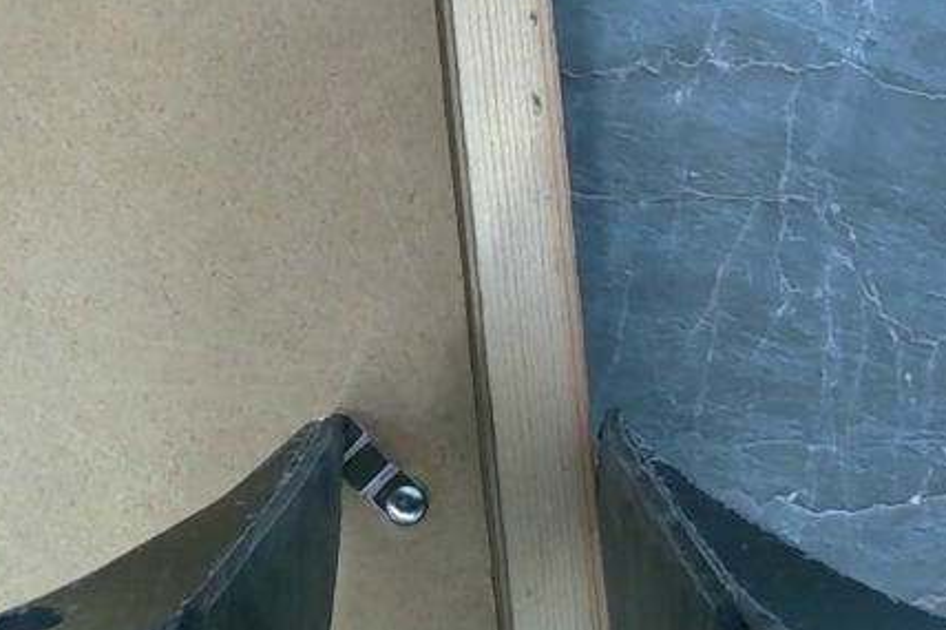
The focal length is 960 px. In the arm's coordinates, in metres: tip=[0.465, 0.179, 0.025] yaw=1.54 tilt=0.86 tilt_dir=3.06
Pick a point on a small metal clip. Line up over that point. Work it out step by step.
Small metal clip: pixel (376, 478)
Going straight down, the gripper lands at: (469, 440)
Gap right in the image ≈ -0.015 m
Gap up in the image ≈ -0.006 m
Image right, in the arm's axes = (cos(yaw), sin(yaw)) = (cos(1.54), sin(1.54)) = (0.031, 1.000)
Image up, in the arm's axes = (-sin(yaw), cos(yaw)) = (-1.000, 0.031)
Move = gap right × image right + gap up × image up = -0.015 × (0.031, 1.000) + (-0.006) × (-1.000, 0.031) = (0.006, -0.015) m
Goal = tip + move = (0.465, 0.179) + (0.006, -0.015) = (0.471, 0.164) m
Distance to move = √(0.006² + (-0.015)²) = 0.016 m
Lined up already (within 0.02 m)? 0.016 < 0.02, so yes
